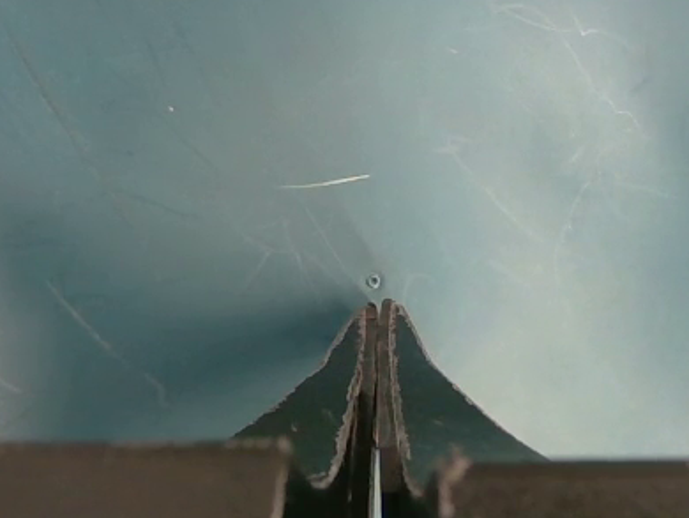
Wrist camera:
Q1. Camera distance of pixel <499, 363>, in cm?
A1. Around 16.4 cm.

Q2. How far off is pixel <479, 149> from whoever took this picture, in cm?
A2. Roughly 15.8 cm.

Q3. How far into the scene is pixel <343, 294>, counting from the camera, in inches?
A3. About 5.9 in from the camera.

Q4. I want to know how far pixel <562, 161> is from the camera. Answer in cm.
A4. Its depth is about 16.6 cm.

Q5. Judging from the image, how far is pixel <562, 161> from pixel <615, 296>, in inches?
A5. roughly 1.5 in

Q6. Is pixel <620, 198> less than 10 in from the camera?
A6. Yes

